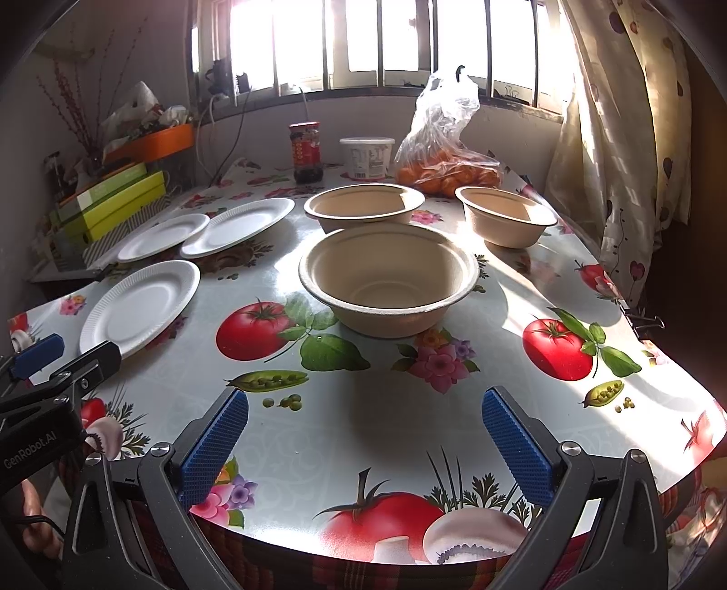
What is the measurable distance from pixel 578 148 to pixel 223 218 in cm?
81.3

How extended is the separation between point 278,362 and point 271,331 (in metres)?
0.035

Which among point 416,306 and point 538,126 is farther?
point 538,126

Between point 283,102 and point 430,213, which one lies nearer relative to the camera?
point 430,213

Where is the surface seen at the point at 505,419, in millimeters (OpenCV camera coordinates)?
(52, 40, 87)

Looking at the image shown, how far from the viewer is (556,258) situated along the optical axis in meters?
0.292

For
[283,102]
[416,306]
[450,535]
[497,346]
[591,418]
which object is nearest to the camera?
[450,535]

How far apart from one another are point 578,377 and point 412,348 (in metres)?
0.134

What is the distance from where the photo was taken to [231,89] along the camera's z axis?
1.837 feet

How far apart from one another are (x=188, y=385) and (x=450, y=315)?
212mm

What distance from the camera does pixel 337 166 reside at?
677mm

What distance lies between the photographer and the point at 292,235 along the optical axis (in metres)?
0.346

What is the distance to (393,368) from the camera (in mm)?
183

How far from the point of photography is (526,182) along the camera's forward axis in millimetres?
459

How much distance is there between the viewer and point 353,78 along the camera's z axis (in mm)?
583

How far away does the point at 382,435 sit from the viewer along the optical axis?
0.480ft

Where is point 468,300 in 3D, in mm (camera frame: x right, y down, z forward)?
(93, -7, 235)
